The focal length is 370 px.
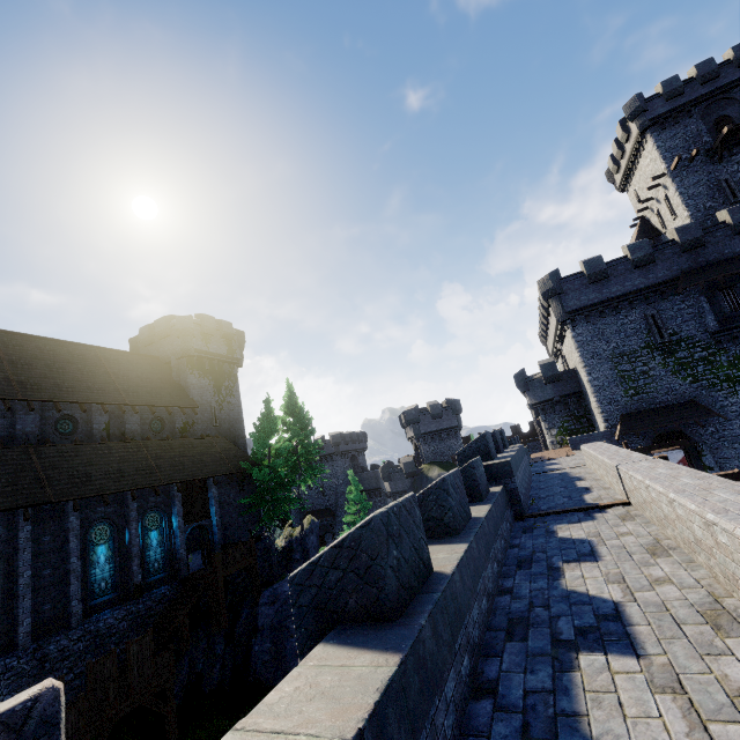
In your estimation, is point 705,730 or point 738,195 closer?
point 705,730

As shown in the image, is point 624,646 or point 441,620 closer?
point 441,620

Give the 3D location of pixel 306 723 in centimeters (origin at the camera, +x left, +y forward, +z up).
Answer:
(40, 236, -226)

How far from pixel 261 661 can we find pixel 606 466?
78.0 feet

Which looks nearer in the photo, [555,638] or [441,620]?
[441,620]

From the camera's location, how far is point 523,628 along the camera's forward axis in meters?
4.96

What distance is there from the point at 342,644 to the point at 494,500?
636 centimetres

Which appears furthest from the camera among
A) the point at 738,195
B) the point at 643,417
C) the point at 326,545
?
the point at 326,545

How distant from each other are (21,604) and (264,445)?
1492cm

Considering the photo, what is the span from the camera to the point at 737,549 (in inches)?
162

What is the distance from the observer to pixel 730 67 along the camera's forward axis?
103 ft

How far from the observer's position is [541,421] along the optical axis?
116ft

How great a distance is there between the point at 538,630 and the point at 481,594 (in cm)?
82

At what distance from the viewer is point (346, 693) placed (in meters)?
2.59

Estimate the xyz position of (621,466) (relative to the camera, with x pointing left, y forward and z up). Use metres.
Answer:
(-6.63, 9.76, -2.55)

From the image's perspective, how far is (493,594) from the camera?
19.7ft

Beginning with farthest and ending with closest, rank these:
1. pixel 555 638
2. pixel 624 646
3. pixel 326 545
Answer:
1. pixel 326 545
2. pixel 555 638
3. pixel 624 646

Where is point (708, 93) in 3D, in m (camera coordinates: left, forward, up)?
(-28.96, 31.69, 23.72)

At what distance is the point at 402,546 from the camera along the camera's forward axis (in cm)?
411

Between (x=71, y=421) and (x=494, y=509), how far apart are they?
2615 centimetres

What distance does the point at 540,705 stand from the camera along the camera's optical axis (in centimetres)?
354

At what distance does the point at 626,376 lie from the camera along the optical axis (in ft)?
89.2

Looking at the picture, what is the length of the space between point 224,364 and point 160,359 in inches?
220
